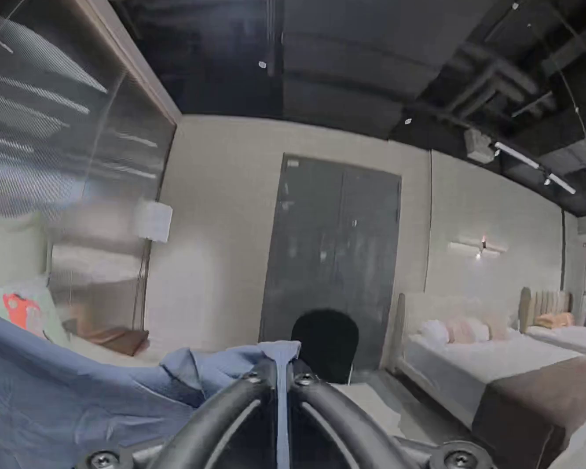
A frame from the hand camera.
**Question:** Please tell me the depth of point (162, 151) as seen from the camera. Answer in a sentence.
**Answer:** Relative to the camera, point (162, 151) sits at a depth of 257.8 centimeters.

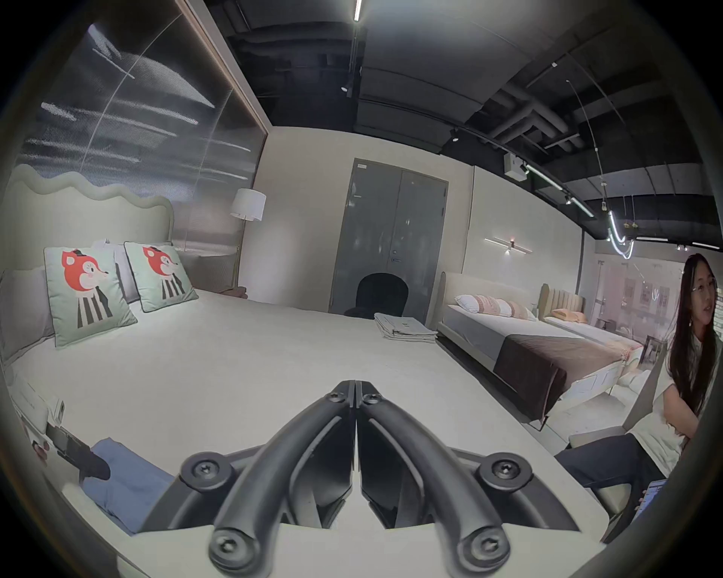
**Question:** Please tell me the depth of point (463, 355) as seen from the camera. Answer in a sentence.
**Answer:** Relative to the camera, point (463, 355) sits at a depth of 217.7 centimeters.

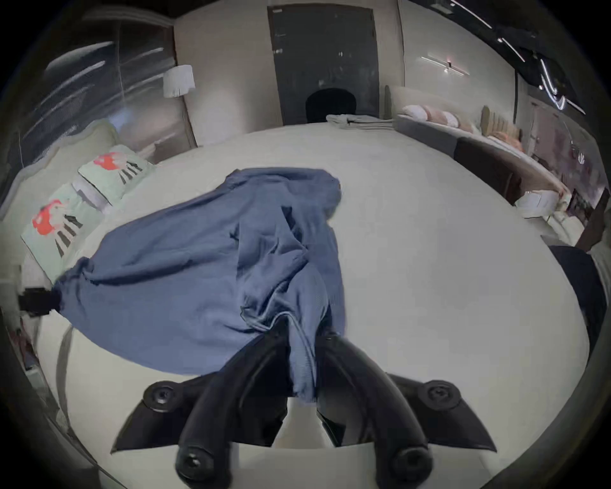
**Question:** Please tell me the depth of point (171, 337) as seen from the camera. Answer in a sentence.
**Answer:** Relative to the camera, point (171, 337) sits at a depth of 12.6 centimeters.

